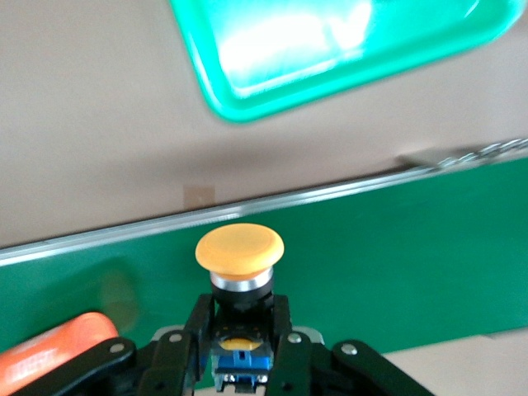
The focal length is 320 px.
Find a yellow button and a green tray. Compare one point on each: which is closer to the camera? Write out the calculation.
Yellow button: at (242, 249), depth ≈ 14.5 cm
Green tray: at (268, 57), depth ≈ 26.6 cm
Compare the depths: 14.5 < 26.6
Answer: yellow button
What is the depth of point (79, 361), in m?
0.10
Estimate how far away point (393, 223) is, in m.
0.24
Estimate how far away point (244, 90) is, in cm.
27.3
